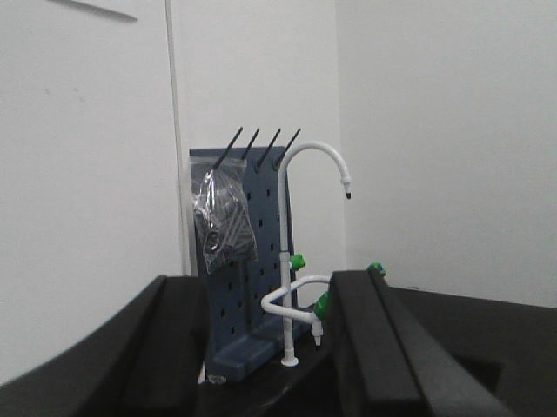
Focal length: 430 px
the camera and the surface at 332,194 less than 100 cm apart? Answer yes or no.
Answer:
no
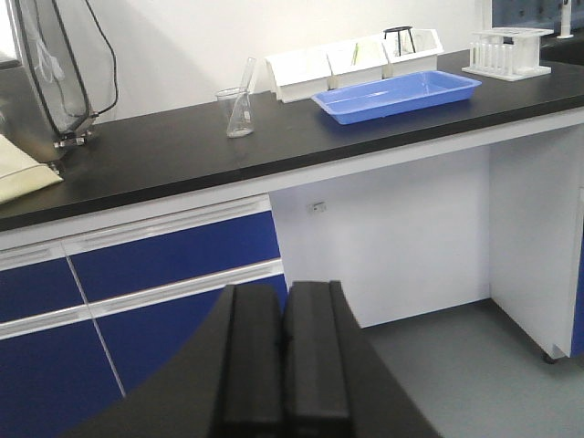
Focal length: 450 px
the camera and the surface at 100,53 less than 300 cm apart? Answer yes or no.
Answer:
yes
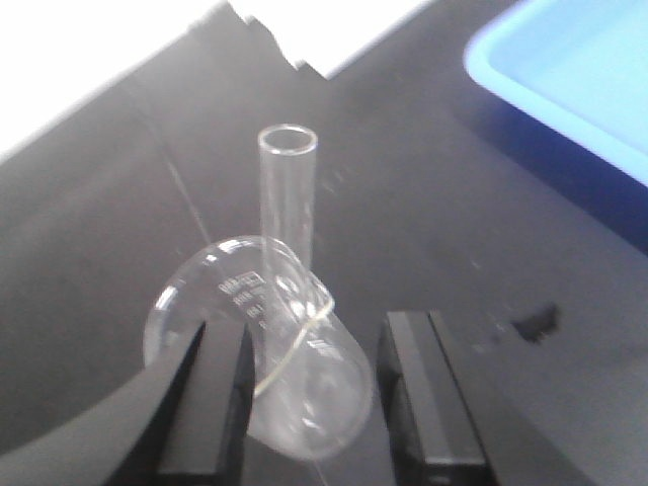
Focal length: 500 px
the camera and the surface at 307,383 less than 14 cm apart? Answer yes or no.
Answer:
no
